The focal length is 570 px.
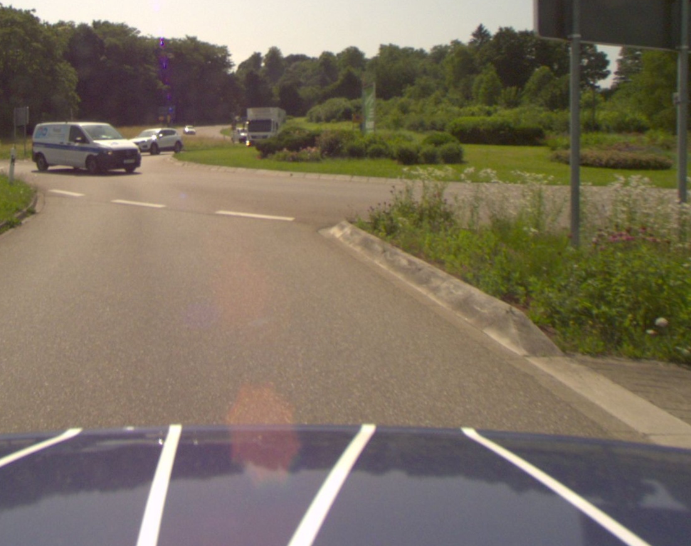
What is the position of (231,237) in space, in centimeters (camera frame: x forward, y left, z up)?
(877, 178, 48)

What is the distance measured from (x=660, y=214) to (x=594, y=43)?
2.91m

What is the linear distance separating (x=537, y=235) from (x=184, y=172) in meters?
14.4

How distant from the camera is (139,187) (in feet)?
49.9

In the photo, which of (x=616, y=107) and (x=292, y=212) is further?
(x=616, y=107)

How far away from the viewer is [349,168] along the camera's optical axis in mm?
19876

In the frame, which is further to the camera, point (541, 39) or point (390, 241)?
point (390, 241)

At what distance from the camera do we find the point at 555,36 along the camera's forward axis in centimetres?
612

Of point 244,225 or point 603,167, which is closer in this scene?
point 244,225

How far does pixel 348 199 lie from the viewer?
13.8 m

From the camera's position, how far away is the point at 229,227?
31.2 ft

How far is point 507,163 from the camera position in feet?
73.5

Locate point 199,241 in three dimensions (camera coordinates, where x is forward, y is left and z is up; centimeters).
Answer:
(849, 222, 41)

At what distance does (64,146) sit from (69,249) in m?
13.3

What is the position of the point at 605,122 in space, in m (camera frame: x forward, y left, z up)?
(62.62, -23.67, 14.94)

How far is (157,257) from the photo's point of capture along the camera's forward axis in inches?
296

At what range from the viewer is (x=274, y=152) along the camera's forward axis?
23952 millimetres

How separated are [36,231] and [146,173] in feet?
37.9

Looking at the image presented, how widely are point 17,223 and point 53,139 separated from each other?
12.0m

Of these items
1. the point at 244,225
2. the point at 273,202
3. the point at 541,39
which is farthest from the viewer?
the point at 273,202

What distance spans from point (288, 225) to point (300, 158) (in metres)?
12.5

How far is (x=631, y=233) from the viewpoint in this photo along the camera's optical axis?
7.50 meters

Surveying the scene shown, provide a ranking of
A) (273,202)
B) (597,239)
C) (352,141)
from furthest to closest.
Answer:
(352,141) → (273,202) → (597,239)
